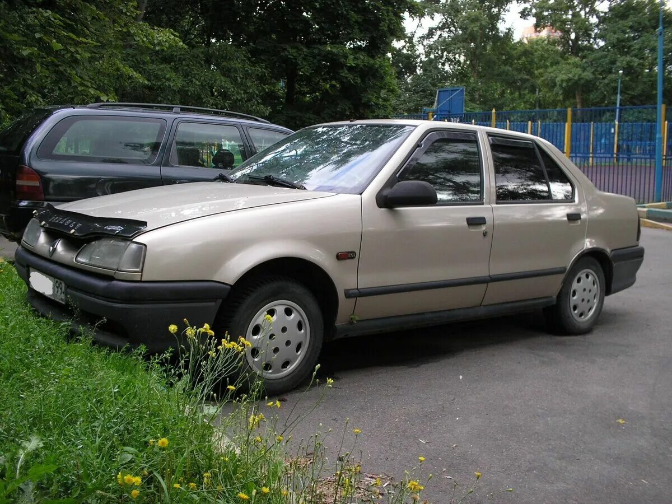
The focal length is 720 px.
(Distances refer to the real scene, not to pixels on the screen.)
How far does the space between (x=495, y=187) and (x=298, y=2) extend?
61.0ft

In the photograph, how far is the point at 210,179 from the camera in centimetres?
747

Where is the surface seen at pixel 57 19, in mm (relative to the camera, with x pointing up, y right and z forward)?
(3277, -3924, 10094)

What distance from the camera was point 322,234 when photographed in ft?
14.0

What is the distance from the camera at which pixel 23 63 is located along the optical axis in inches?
396

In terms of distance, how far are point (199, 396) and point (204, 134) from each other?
5.28 m

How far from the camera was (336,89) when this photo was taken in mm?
23469

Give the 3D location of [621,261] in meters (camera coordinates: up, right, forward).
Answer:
(-0.08, 2.54, 6.37)

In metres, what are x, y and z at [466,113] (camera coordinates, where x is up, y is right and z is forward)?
(4.74, 4.47, 24.50)

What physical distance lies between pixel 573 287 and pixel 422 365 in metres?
1.74

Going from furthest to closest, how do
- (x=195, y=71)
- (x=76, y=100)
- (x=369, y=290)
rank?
(x=195, y=71), (x=76, y=100), (x=369, y=290)

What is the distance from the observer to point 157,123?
7.47 metres

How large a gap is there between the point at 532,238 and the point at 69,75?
305 inches

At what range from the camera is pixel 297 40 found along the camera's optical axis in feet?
75.2

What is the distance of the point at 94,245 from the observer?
152 inches

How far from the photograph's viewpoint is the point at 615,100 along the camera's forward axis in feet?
164

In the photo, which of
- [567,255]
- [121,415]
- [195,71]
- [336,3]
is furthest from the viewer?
[336,3]

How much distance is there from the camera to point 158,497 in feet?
7.80

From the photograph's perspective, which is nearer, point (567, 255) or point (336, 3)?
point (567, 255)

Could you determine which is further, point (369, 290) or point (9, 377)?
point (369, 290)

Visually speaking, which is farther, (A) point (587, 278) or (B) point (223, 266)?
(A) point (587, 278)

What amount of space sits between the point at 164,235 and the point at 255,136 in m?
4.64

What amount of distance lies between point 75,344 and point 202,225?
898 mm
